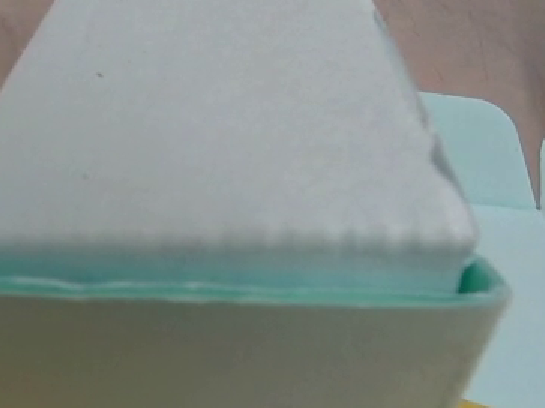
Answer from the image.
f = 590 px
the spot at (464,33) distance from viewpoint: 20.9 inches
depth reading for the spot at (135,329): 1.7 inches
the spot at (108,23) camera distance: 2.5 inches
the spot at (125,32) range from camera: 2.5 inches
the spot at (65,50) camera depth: 2.4 inches
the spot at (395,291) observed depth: 1.8 inches
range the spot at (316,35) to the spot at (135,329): 1.5 inches
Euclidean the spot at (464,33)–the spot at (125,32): 20.4 inches
